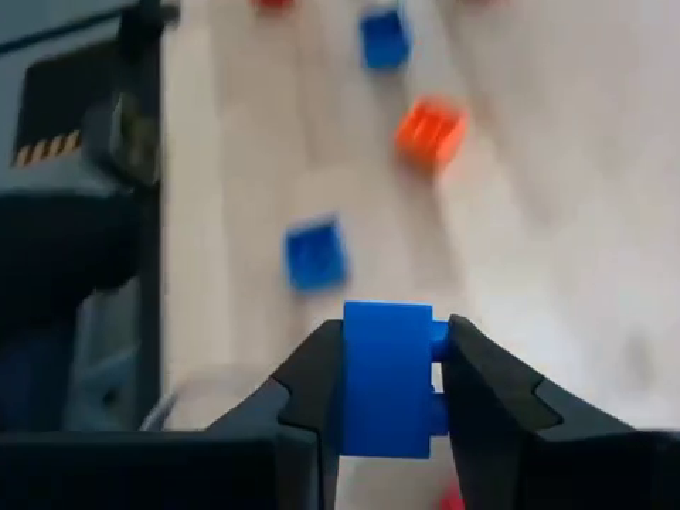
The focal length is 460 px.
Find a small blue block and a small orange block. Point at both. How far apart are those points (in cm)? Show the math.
Small blue block: pixel (394, 412), depth ≈ 9.0 cm
Small orange block: pixel (432, 128), depth ≈ 27.7 cm
Gap in the image plane ≈ 11.6 cm
Depth gap = 27.7 − 9.0 = 18.7 cm
Straight-line distance = √(gap in the image plane² + depth gap²) = √(11.6² + 18.7²) = 22.0 cm
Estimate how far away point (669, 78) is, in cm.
28.0
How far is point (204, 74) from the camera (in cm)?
36.6
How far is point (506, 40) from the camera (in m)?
0.316
